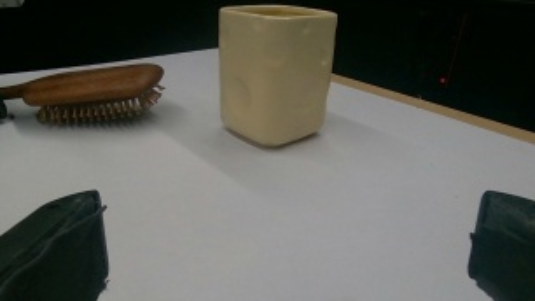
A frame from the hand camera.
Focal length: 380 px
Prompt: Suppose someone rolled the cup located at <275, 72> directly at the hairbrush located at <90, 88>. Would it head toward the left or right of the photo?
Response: left

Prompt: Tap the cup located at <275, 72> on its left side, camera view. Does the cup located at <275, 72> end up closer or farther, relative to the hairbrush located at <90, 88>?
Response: farther

